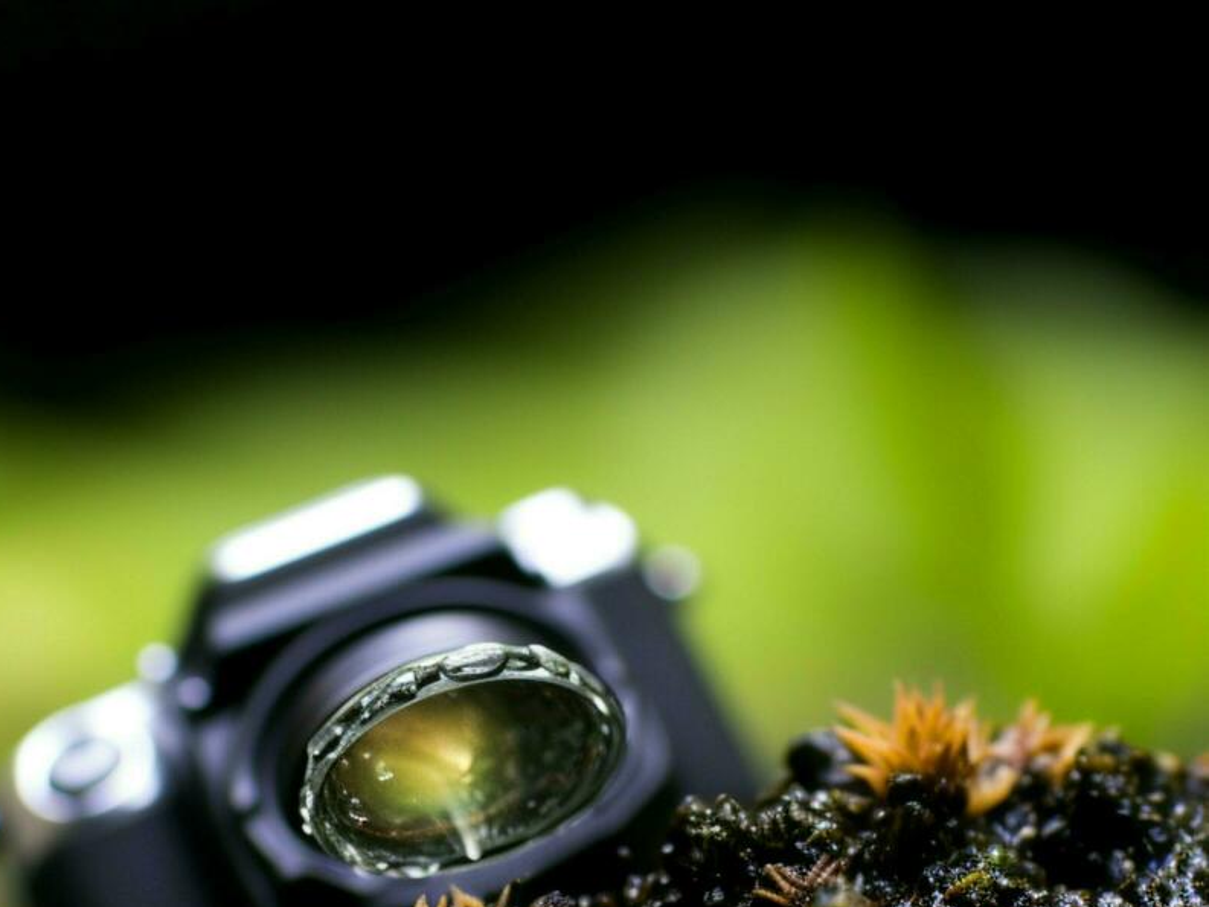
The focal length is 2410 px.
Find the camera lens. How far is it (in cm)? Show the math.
Location: (459, 759)
Edges: (304, 811), (618, 705)
Span in the image = √((618 - 304)² + (811 - 705)²) = 331 px
Real span ≈ 1.3 cm
Depth = focal length · real span / span in the image = 2410 · 1.3 / 331 = 9.5 cm
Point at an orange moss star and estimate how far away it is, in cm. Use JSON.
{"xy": [958, 746], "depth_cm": 9.3}
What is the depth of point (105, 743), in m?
0.110
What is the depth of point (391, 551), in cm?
10.4
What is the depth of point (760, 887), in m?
0.091
